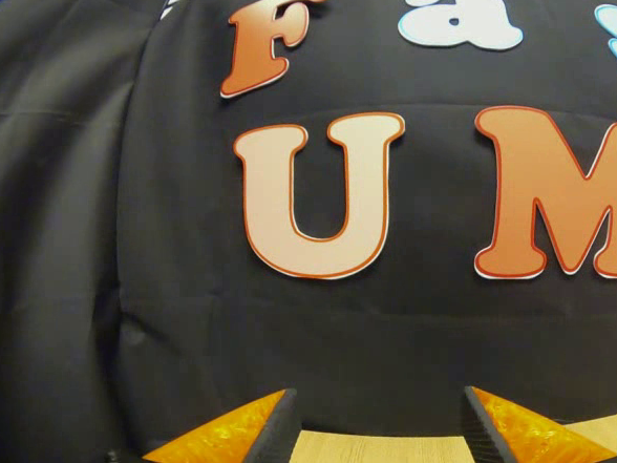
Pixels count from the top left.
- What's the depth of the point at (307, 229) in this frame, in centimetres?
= 55.9
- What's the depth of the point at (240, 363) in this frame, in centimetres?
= 60.8
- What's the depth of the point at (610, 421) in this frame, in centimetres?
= 35.2
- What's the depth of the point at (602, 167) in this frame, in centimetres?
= 36.6
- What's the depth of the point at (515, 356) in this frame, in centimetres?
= 41.4
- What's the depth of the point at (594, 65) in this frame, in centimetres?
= 37.1
